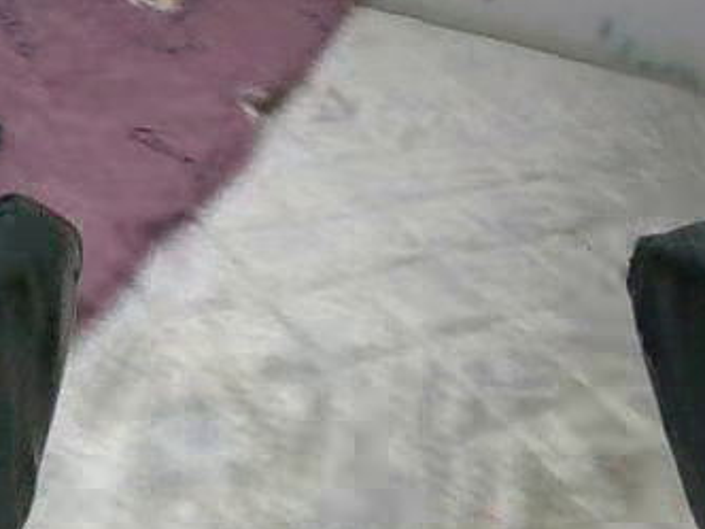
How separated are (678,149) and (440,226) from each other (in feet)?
1.493

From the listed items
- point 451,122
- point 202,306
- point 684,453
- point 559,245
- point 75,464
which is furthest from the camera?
point 451,122

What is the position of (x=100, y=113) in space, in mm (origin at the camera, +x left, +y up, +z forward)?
(260, 155, 871)

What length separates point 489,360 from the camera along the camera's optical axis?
0.732m

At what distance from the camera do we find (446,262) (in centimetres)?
83.8

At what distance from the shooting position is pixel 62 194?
0.744 meters

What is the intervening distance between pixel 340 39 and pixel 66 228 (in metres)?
1.197

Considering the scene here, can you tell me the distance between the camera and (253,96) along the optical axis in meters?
0.978

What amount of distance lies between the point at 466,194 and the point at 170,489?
50.9 centimetres

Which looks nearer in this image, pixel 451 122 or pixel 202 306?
pixel 202 306

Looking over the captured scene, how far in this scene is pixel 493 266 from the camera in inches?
33.36

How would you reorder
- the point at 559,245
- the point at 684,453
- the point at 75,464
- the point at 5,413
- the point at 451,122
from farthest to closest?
1. the point at 451,122
2. the point at 559,245
3. the point at 75,464
4. the point at 684,453
5. the point at 5,413

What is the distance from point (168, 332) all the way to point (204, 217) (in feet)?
0.558

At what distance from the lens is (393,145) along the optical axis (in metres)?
1.011

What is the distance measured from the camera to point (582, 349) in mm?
770

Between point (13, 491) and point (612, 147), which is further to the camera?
point (612, 147)

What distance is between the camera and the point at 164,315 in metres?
0.689

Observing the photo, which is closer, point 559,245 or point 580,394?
point 580,394

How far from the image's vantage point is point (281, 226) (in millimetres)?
827

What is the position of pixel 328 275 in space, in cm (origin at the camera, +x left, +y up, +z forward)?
(2.3, -0.9, 77.9)

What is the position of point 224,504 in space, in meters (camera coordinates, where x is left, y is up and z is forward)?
(0.083, -0.152, 0.559)

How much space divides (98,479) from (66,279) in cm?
49.2

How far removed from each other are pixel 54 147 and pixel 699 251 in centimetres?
78.6
